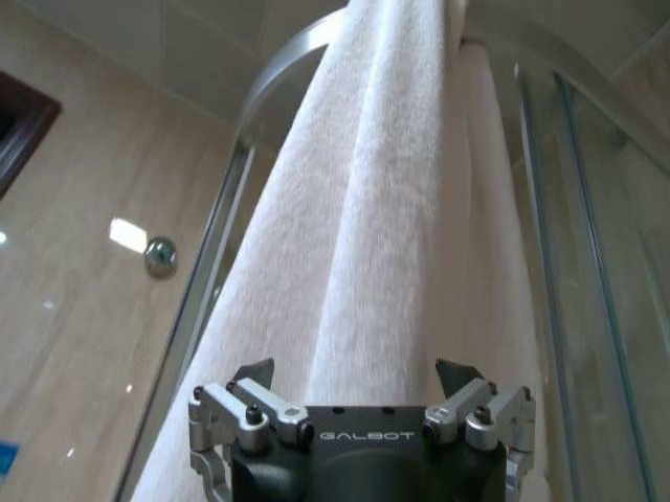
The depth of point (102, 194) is 102.4 centimeters.
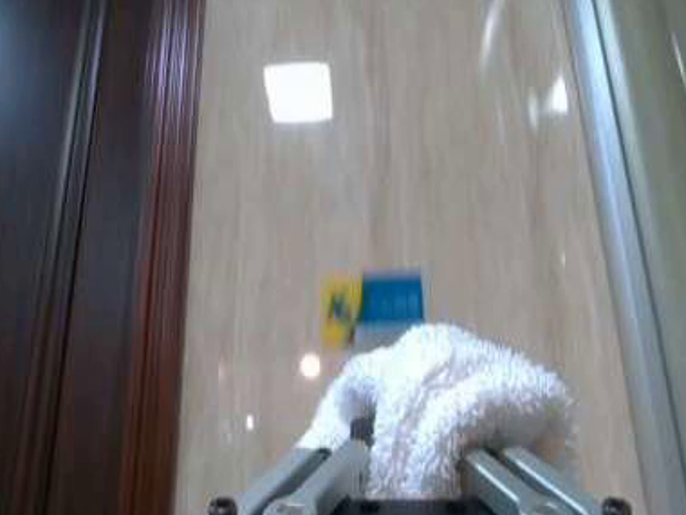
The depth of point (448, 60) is 75.1 centimeters.
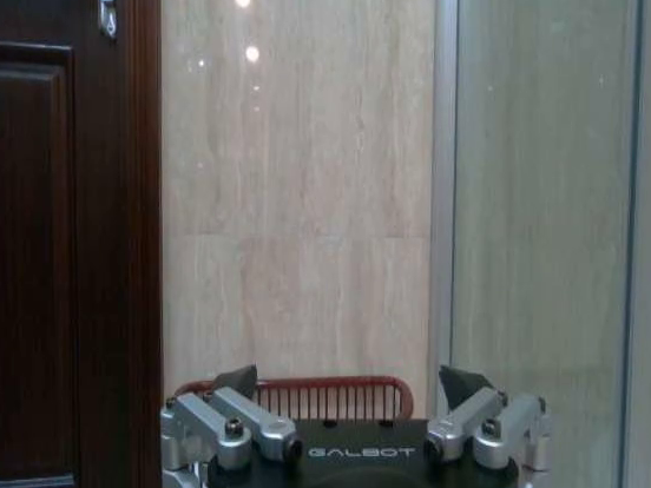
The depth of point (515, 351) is 49.7 centimeters.
